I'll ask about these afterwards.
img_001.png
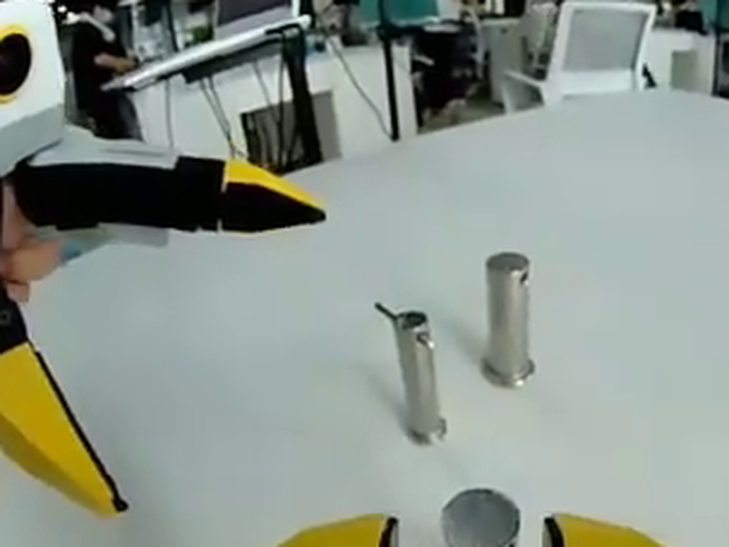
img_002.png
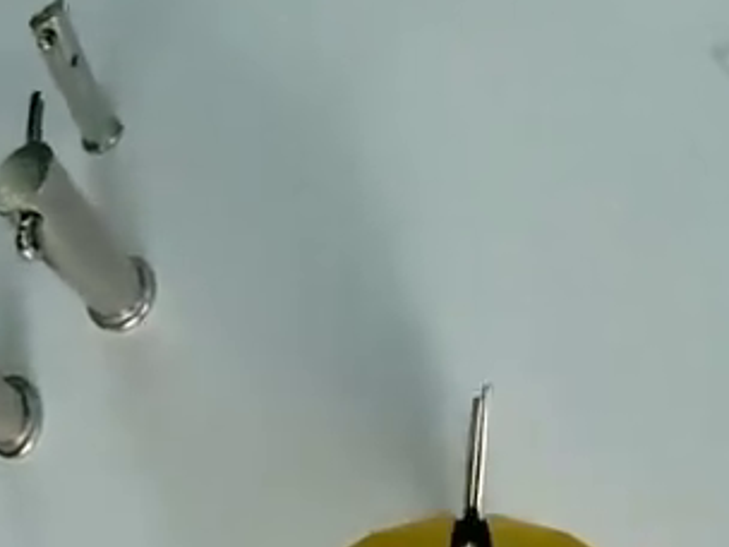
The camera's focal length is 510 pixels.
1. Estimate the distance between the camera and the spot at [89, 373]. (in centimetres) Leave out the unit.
14.5
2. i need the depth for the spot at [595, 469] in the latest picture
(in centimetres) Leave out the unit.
13.2
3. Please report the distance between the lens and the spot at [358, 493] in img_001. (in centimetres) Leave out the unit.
20.1
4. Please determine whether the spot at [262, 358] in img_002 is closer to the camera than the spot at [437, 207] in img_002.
yes
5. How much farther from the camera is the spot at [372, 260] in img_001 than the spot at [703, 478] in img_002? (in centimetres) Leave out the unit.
24.8
